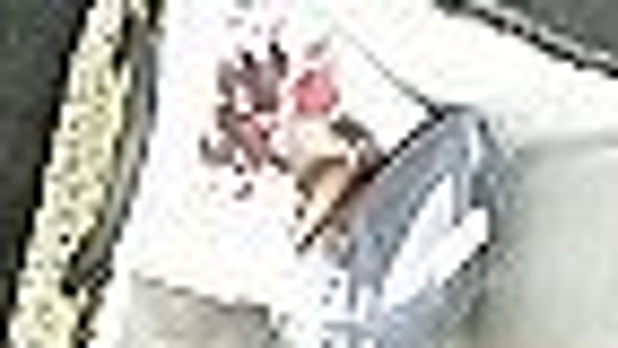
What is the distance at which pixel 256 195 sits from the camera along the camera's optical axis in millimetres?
442

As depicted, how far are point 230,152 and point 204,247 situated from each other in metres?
0.05

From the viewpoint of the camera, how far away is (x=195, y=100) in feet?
1.33

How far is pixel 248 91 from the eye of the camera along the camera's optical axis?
43.5cm

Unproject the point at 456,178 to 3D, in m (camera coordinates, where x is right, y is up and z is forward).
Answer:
(0.099, -0.005, 0.579)

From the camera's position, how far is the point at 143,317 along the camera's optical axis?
0.53 m

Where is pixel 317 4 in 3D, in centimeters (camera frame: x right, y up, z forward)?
(0.3, 9.8, 48.3)

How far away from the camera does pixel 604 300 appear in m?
0.58

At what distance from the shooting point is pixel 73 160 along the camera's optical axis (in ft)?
1.54

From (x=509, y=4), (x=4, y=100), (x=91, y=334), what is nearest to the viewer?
(x=91, y=334)

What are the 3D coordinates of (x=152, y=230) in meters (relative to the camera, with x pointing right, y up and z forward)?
(-0.079, -0.028, 0.391)

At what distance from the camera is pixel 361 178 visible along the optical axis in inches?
20.77

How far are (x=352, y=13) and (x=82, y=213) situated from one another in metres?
0.20

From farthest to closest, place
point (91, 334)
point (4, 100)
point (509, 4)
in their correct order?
1. point (509, 4)
2. point (4, 100)
3. point (91, 334)

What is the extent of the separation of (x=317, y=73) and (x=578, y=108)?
0.20 meters

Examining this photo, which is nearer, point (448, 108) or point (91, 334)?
point (91, 334)

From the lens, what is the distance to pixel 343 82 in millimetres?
509

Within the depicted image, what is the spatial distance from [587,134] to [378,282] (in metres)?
0.21

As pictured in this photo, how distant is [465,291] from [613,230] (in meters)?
0.10

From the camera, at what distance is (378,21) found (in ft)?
1.64

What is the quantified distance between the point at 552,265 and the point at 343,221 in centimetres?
20.9

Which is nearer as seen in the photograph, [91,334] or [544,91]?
[91,334]
